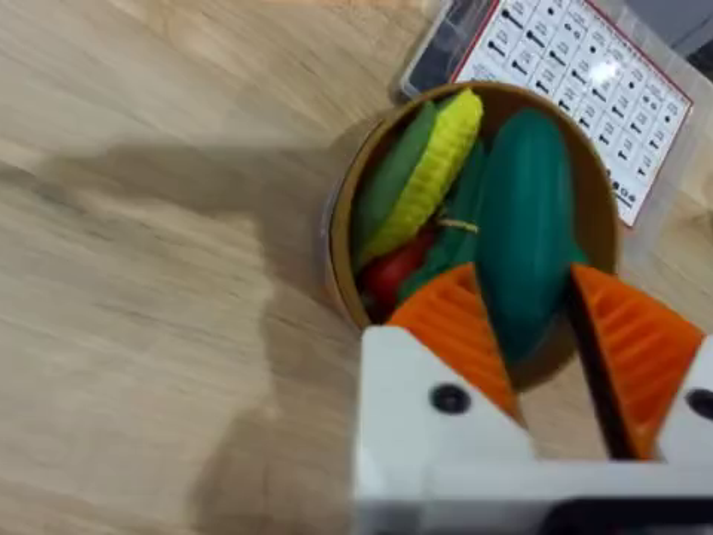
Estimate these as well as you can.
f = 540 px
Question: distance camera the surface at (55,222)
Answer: Somewhere near 10.5 inches.

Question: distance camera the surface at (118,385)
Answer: Somewhere near 11.0 inches.

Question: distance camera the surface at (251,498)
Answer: Somewhere near 11.8 inches.

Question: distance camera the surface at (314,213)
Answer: Somewhere near 12.0 inches.

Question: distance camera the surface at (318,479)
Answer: Somewhere near 12.2 inches.

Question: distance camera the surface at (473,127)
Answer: Somewhere near 8.4 inches.

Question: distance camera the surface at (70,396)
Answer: Roughly 10.7 inches from the viewpoint.

